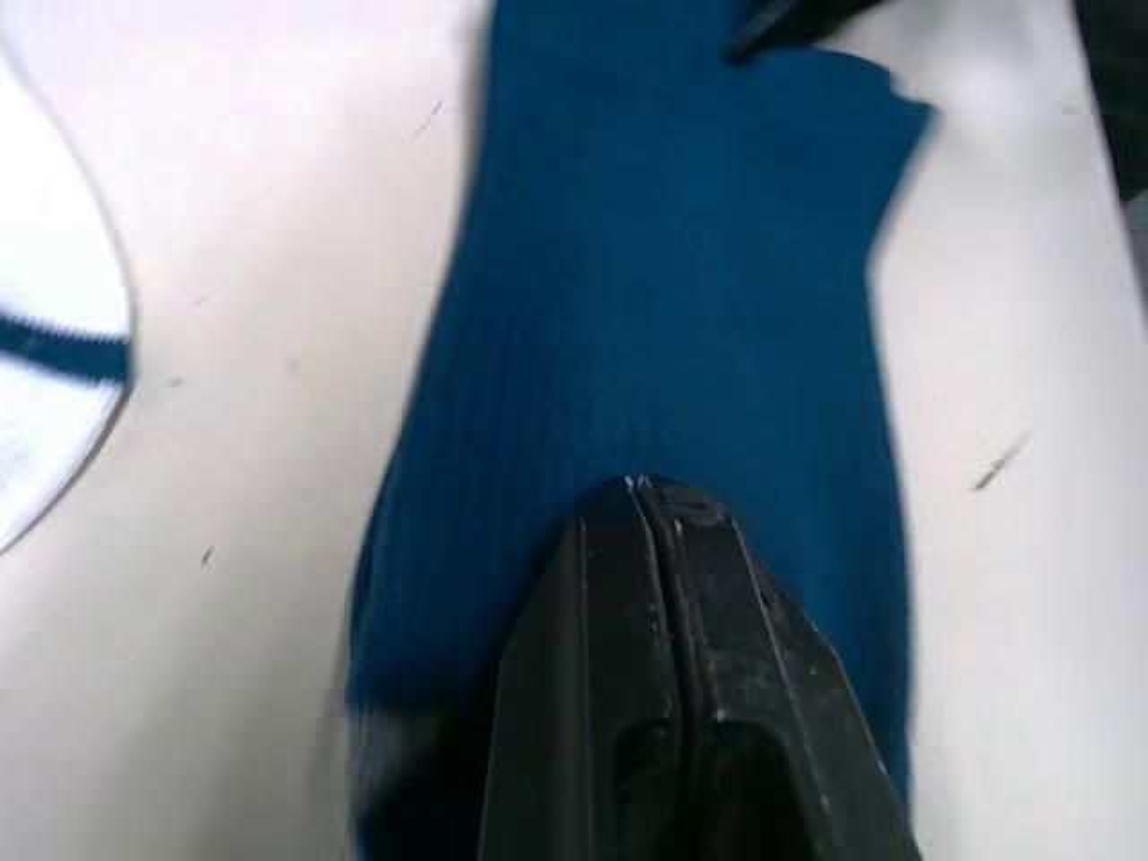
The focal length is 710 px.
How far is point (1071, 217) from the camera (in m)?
0.18
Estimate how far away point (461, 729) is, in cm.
7.6
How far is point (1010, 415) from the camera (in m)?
0.14
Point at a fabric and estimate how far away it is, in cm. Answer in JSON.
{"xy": [655, 305], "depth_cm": 11.5}
